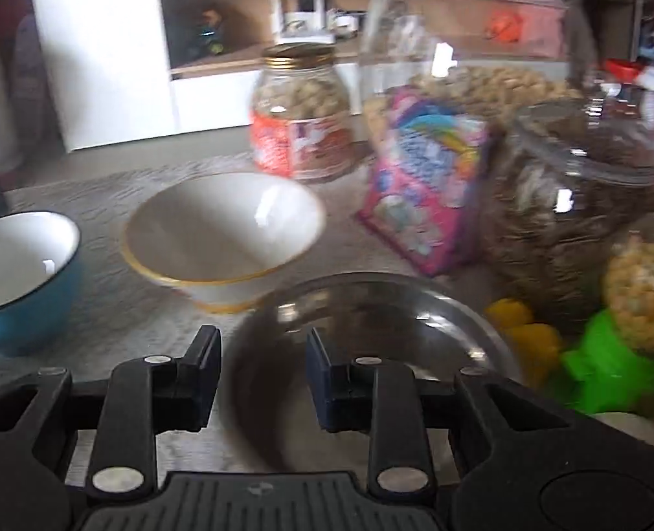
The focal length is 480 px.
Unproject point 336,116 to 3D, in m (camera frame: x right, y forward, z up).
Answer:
(0.012, 0.507, 0.160)

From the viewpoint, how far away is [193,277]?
39.7 centimetres

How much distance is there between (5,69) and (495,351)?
81.15 inches

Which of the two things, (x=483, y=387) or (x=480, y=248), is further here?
(x=480, y=248)

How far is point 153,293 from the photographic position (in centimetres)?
39.1

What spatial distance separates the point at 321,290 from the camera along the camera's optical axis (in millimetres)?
306

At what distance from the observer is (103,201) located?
516mm

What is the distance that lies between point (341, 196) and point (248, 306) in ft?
0.62

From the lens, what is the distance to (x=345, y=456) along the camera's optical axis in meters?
0.28

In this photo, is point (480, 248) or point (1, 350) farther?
point (480, 248)

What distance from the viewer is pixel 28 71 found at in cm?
156.5

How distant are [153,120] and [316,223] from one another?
5.000ft

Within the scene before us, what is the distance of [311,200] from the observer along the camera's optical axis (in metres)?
0.38

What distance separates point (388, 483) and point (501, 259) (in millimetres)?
306

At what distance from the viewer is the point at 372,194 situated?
1.526 ft

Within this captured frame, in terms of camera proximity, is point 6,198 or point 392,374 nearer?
point 392,374

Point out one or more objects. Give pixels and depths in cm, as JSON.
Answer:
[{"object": "steel bowl", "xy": [374, 338], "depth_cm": 30.7}]

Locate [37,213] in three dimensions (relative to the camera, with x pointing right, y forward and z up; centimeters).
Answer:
(-24.9, 36.1, 4.1)
